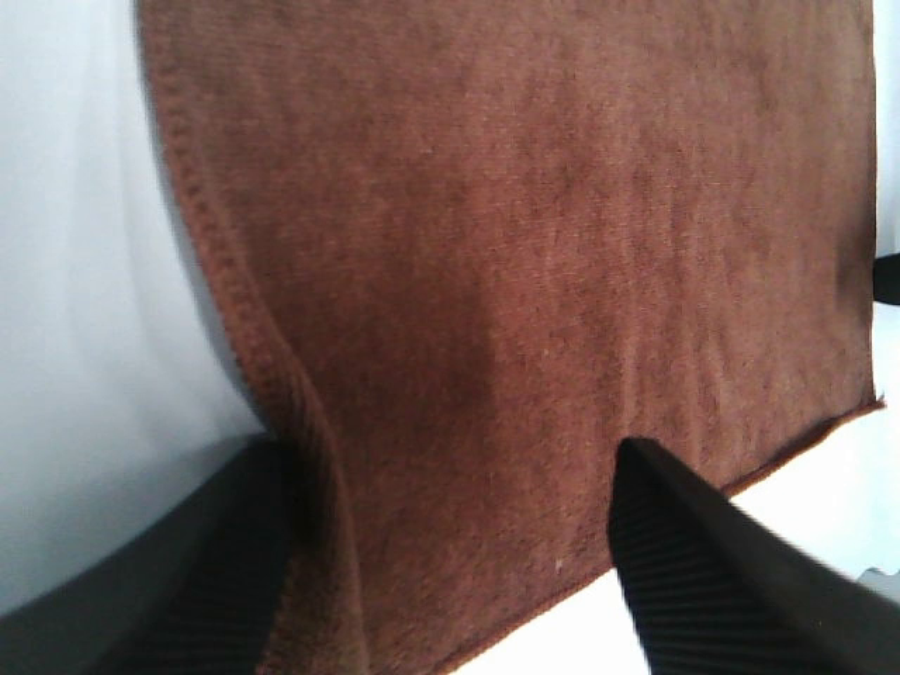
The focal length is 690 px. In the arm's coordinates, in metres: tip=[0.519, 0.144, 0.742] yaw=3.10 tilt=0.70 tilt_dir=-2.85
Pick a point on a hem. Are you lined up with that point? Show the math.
Hem: at (213, 267)
Where the gripper would land if lowered straight down: (371, 449)
Offset right in the picture ~ -0.031 m
Offset up in the picture ~ 0.038 m
Picture right, in the arm's axes = (cos(yaw), sin(yaw)) = (cos(3.10), sin(3.10)) = (-0.999, 0.042)
Picture up, in the arm's axes = (-sin(yaw), cos(yaw)) = (-0.042, -0.999)
Move = offset right * picture right + offset up * picture up = -0.031 * (-0.999, 0.042) + 0.038 * (-0.042, -0.999) = (0.029, -0.039) m
New position = tip + move = (0.519, 0.144) + (0.029, -0.039) = (0.548, 0.105) m
Length of the move = sqrt(0.029**2 + (-0.039)**2) = 0.049 m
Lined up (within 0.02 m)? 0.049 >= 0.02, so no
